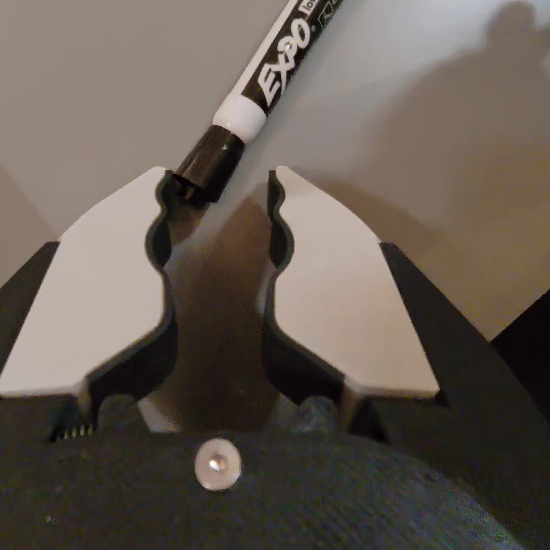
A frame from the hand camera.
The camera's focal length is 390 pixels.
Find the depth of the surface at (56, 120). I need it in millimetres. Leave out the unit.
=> 130
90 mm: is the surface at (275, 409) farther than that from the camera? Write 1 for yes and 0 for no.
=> 1
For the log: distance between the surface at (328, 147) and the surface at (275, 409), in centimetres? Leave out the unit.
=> 9.8
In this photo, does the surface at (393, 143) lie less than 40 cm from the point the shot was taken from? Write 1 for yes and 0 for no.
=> 1
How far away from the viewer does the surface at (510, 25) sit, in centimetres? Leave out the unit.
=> 16.0
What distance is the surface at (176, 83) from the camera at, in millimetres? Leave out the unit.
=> 137
